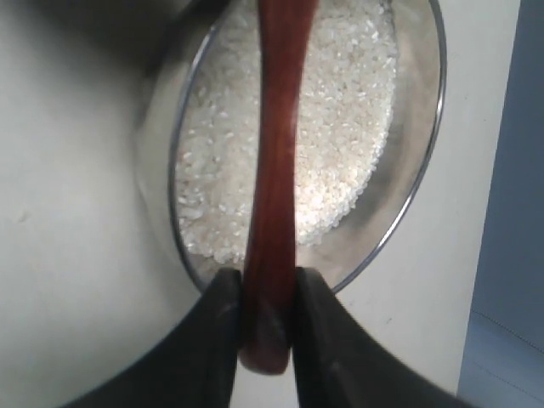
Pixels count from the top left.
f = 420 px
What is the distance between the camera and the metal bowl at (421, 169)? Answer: Approx. 19.7 cm.
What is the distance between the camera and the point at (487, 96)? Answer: Approx. 36.7 cm.
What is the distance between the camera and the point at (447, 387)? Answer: Approx. 59.3 cm.
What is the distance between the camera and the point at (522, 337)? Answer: Approx. 87.2 cm.
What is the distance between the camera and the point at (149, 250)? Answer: Approx. 19.0 cm.
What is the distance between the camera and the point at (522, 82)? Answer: Approx. 65.2 cm.
